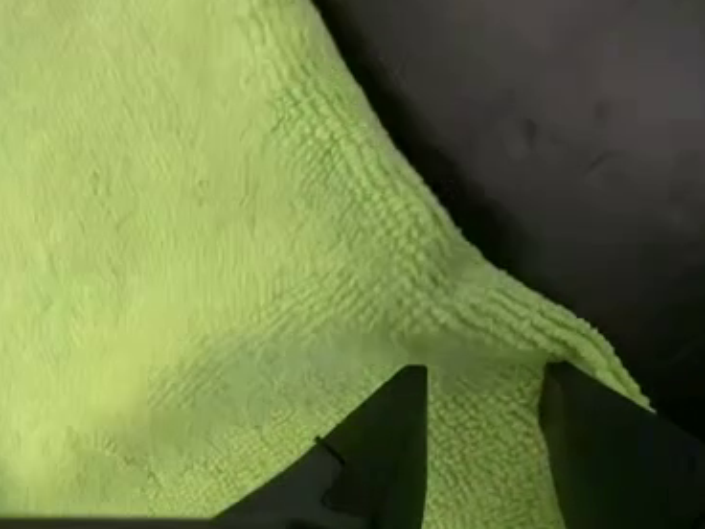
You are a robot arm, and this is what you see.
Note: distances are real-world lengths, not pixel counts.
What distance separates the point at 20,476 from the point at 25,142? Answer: 83 mm
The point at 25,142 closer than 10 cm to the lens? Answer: No
